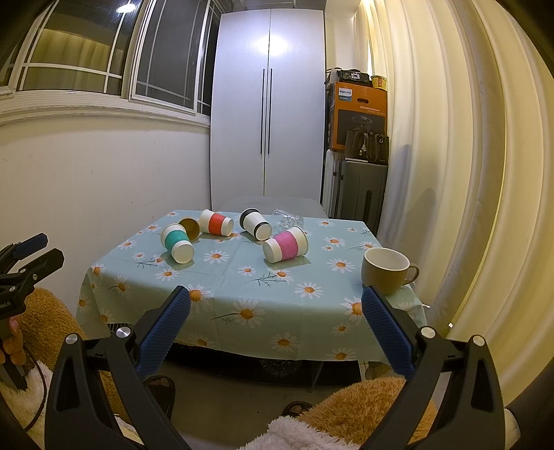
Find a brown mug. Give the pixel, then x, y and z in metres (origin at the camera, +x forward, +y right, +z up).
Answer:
(387, 270), at (0.342, 0.205, -0.073)

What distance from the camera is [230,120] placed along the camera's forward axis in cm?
165.8

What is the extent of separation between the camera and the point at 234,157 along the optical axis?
1.78 meters

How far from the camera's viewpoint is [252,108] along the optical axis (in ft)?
5.26

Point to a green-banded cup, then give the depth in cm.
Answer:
[177,241], 45.7 cm

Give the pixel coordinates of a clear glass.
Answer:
[287, 217]

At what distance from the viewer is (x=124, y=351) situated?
0.05 meters

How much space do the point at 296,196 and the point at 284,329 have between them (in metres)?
1.58

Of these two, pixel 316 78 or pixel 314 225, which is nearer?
pixel 314 225

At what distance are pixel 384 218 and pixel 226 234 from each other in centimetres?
105.7

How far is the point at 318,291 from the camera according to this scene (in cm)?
39.6

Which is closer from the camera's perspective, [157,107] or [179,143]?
[157,107]

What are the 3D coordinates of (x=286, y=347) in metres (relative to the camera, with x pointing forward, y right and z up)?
(0.379, 0.024, -0.235)

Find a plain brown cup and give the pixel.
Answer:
[189,227]

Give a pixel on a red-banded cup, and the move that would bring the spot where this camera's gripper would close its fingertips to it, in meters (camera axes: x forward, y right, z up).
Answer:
[216,222], offset (0.475, -0.170, 0.058)

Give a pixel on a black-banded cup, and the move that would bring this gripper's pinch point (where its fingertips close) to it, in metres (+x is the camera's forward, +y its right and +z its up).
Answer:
(255, 223), offset (0.468, -0.054, 0.055)

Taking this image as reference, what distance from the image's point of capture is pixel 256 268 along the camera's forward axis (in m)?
0.47

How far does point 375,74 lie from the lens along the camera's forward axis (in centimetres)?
135.1

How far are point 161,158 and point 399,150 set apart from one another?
145.4 centimetres

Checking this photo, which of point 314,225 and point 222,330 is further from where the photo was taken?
point 314,225

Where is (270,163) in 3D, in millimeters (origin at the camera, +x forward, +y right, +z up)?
(1773, -29, 570)

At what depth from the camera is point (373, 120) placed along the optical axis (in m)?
1.29

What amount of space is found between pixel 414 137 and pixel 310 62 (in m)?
1.18
